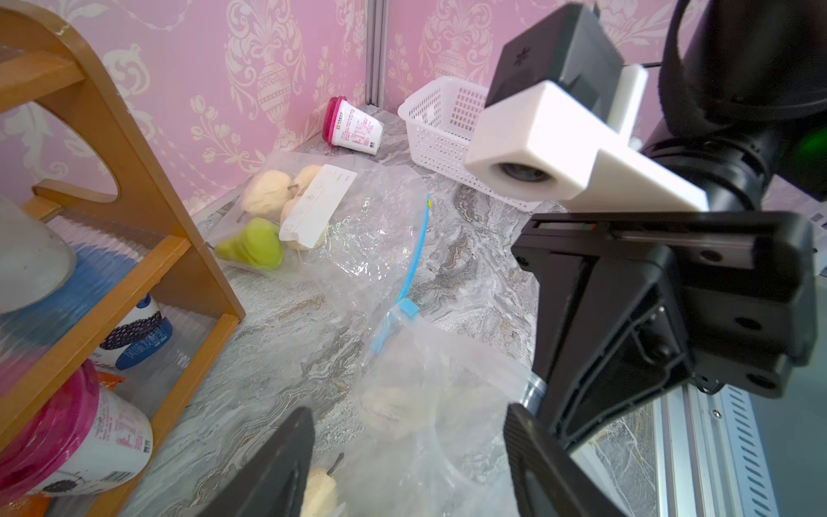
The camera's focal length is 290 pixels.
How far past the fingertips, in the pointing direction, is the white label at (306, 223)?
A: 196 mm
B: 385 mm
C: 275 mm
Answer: C
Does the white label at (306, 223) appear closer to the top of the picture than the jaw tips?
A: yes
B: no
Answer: A
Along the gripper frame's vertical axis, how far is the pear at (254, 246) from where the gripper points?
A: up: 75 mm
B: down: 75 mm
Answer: B
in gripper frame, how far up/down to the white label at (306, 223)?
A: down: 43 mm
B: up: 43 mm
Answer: A
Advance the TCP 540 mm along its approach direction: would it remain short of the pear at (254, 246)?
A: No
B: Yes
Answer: A
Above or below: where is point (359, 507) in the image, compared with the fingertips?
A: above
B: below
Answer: B
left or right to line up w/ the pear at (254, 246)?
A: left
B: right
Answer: A
